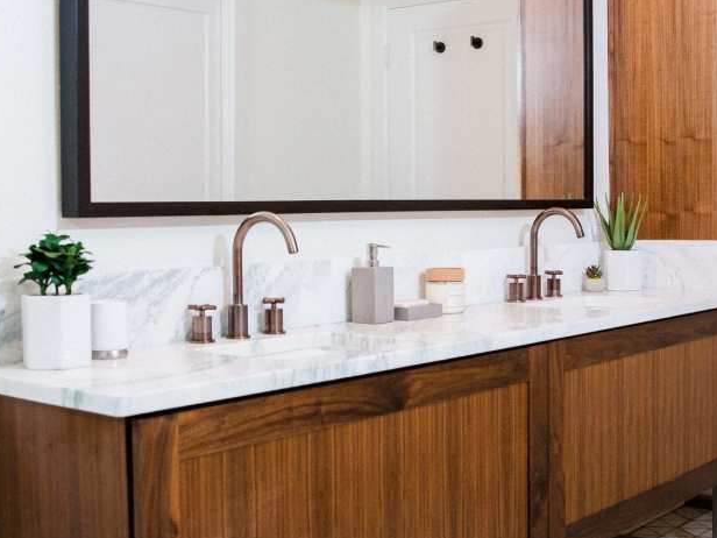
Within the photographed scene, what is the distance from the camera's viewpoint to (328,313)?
8.35 ft

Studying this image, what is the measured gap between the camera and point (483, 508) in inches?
88.5

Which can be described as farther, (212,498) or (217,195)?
(217,195)

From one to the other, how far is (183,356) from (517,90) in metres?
1.51

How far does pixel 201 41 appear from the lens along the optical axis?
2289 mm

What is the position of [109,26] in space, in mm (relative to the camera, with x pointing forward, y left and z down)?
(2105, 452, -441)

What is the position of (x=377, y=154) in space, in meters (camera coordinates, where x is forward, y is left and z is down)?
(2.70, -0.05, -0.27)

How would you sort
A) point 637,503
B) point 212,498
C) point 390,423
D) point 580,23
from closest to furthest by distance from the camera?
point 212,498 → point 390,423 → point 637,503 → point 580,23

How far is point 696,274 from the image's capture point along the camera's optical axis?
3.51 metres

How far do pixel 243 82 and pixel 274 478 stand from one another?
0.92 m

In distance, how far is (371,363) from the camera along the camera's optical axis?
1.95 metres

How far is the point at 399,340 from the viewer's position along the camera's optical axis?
7.08 ft

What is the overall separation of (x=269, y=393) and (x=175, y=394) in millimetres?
195

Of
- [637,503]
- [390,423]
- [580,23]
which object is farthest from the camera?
[580,23]

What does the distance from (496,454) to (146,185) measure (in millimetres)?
871

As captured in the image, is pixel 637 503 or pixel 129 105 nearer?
pixel 129 105

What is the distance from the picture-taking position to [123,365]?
1924 millimetres

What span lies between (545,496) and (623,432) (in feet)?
1.24

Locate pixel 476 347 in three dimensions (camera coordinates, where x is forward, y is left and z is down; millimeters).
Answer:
(2199, -230, 153)

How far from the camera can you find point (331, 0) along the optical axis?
258 cm

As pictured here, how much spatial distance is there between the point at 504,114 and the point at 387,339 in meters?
1.13

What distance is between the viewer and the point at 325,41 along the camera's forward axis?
8.44 feet

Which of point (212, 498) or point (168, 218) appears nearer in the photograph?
point (212, 498)
